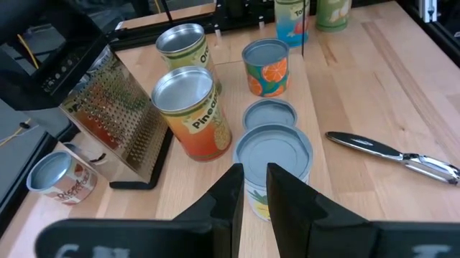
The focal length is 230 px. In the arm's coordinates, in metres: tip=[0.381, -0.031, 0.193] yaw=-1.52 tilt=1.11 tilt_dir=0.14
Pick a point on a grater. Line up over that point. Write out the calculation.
Grater: at (118, 114)
Spot straight below the gripper: below the picture
Offset right in the picture ≈ -0.169 m
Offset up in the picture ≈ 0.155 m
Picture right, in the arm's axes = (cos(yaw), sin(yaw)) = (cos(-1.52), sin(-1.52)) = (0.051, -0.999)
Picture up, in the arm's axes = (-sin(yaw), cos(yaw)) = (0.999, 0.051)
Move = offset right * picture right + offset up * picture up = -0.169 * (0.051, -0.999) + 0.155 * (0.999, 0.051) = (0.146, 0.177) m
New position = tip + move = (0.381, -0.031) + (0.146, 0.177) = (0.527, 0.146) m
Distance to move = sqrt(0.146^2 + 0.177^2) = 0.229 m
Lined up already (within 0.02 m)? 0.229 >= 0.02, so no
